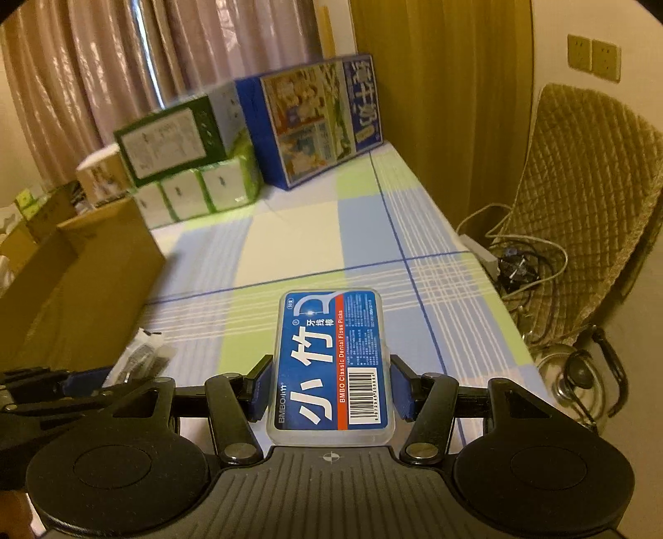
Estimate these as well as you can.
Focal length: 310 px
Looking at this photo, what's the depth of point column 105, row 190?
511 millimetres

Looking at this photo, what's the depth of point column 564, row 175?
544 millimetres

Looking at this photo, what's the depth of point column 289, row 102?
468 millimetres

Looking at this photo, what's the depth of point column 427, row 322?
310 millimetres

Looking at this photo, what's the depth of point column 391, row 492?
46 millimetres

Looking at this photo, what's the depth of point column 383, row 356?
126 millimetres

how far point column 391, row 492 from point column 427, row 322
278 millimetres

